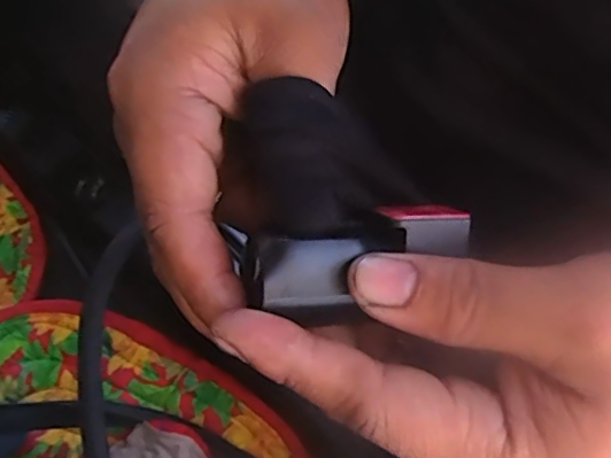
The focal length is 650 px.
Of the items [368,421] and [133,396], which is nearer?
[368,421]

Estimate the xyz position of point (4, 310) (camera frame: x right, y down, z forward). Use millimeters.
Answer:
(-368, 100, 797)

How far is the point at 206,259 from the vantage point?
18.2cm

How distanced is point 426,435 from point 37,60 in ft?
2.25

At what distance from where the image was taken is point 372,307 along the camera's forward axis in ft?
0.56

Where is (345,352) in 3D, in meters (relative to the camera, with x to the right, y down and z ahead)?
(0.010, 0.032, 0.168)

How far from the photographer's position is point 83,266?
0.77m

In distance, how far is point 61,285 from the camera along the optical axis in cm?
79.6

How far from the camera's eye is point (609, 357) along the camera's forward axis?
0.15 m

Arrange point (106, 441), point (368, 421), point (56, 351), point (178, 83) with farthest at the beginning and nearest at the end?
point (56, 351) > point (106, 441) > point (178, 83) > point (368, 421)

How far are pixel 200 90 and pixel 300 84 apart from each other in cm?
2.9

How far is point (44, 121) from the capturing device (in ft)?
2.44

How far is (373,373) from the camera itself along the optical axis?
0.17 metres

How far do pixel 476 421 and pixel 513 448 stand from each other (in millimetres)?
11

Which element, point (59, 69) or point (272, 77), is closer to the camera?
point (272, 77)

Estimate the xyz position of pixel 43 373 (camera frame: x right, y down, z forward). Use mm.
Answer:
(-311, 172, 770)

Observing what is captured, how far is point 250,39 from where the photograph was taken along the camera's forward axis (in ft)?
0.61

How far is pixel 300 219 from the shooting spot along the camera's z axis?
7.10 inches

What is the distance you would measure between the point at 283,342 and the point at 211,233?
40mm

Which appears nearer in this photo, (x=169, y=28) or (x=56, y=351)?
(x=169, y=28)

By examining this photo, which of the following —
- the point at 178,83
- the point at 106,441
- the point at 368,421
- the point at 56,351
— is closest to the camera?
the point at 368,421

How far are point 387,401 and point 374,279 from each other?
0.03 m

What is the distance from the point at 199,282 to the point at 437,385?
70mm
